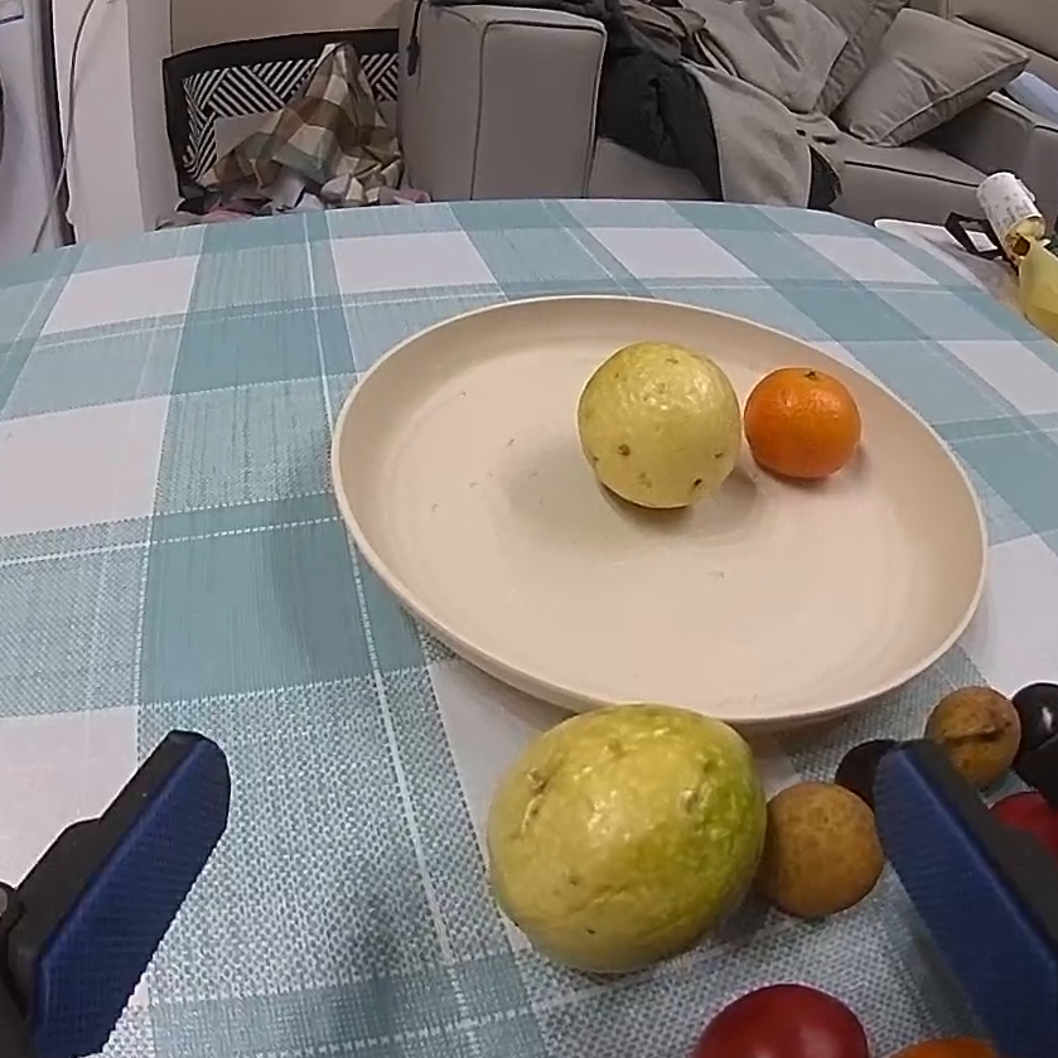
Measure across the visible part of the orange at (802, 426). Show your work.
Real size ≈ 3.6 cm
Opposite edges: (802, 368), (802, 478)
Apparent size = 478 − 368 = 110 px
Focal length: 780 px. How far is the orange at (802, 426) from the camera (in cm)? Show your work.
Distance from the camera = focal length × real size / apparent size = 780 × 3.6 / 110 = 25.5 cm
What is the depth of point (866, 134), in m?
1.323
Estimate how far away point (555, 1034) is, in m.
0.121
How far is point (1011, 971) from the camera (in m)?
0.063
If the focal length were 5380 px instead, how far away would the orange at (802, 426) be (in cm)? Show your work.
Distance from the camera = focal length × real size / apparent size = 5380 × 3.6 / 110 = 176.1 cm
